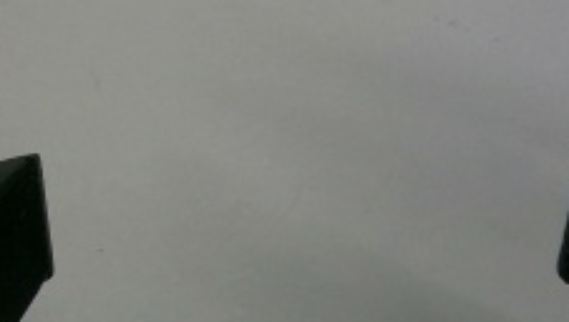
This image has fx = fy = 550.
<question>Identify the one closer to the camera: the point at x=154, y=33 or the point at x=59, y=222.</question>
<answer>The point at x=59, y=222 is closer to the camera.</answer>
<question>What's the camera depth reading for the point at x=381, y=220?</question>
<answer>The depth is 5.8 inches.</answer>
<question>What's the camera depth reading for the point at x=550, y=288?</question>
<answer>5.3 inches, roughly.</answer>
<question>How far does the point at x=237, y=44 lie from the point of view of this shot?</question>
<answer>7.2 inches, roughly.</answer>
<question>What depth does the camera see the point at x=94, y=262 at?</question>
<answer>Depth: 5.7 inches.</answer>
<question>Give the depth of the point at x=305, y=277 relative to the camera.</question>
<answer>It's roughly 5.5 inches from the lens.</answer>
